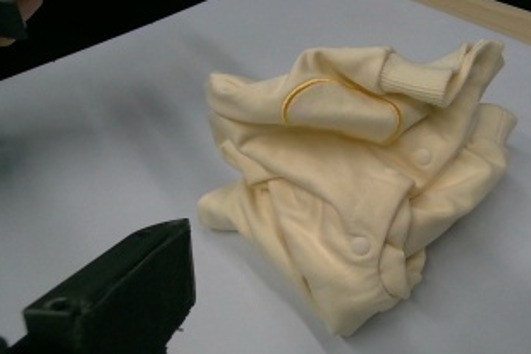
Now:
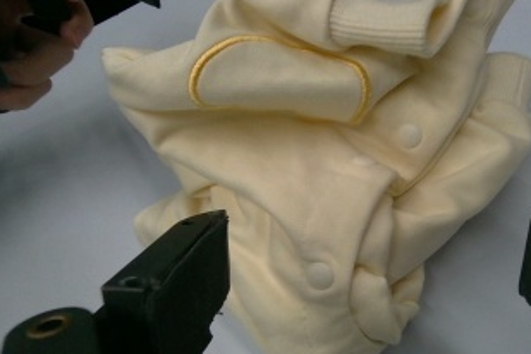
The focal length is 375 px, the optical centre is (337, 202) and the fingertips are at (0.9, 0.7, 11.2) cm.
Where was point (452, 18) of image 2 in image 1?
[461, 81]
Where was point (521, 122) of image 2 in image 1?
[499, 154]
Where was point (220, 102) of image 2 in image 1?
[300, 121]
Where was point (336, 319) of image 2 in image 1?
[368, 276]
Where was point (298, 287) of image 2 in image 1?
[342, 254]
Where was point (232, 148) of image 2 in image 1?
[298, 153]
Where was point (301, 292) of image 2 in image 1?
[345, 257]
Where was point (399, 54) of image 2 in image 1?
[424, 102]
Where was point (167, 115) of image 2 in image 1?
[253, 126]
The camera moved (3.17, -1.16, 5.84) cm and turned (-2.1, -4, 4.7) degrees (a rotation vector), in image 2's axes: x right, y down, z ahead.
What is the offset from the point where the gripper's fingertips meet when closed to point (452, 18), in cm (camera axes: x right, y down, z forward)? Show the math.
In image 1: (461, 81)
Lens distortion: small
Without the rotation = (461, 81) rotated by (2.1, 4, -4.7) degrees = (481, 51)
Disparity in y = 51 - 18 = 33 px
Pixels from centre = 51 - 202 = -151 px
Depth = (focal length * move down - pixels from centre * move ahead) / disparity = (375 * (-1.16) - (-151) * 5.84) / 33 = (-435 - (-881.84)) / 33 = 446.84 / 33 = 13.5 cm
Right of the camera = (x - centre x) * depth / focal length = (452 - 337) * 13.5 / 375 = 4.1 cm
Down from the camera = (y - centre y) * depth / focal length = (18 - 202) * 13.5 / 375 = -6.6 cm
From the fingertips = (right, down, depth) - fingertips = (4.1, -6.6, 13.5) - (0.9, 0.7, 11.2) = (3.2, -7.3, 2.3) cm
Between the fingers? no
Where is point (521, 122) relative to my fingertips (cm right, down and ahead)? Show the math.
In image 1: (499, 154)
Lens distortion: small
Without the rotation = (499, 154) rotated by (2.1, 4, -4.7) degrees = (527, 123)
Disparity in x = 527 - 521 = 6 px, too small to triangulate
Estimated depth: about 15.2 cm
Right of the camera = (x - centre x) * depth / focal length = (521 - 337) * 15.2 / 375 = 7.5 cm
Down from the camera = (y - centre y) * depth / focal length = (122 - 202) * 15.2 / 375 = -3.2 cm
From the fingertips = (right, down, depth) - fingertips = (7.5, -3.2, 15.2) - (0.9, 0.7, 11.2) = (6.6, -3.9, 4.0) cm
Between the fingers? no
